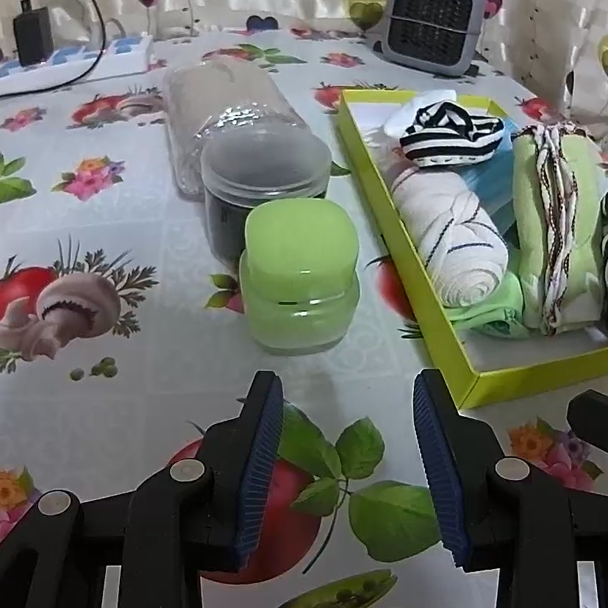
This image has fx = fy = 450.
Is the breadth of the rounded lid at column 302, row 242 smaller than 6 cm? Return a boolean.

True

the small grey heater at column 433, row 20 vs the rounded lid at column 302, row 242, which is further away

The small grey heater

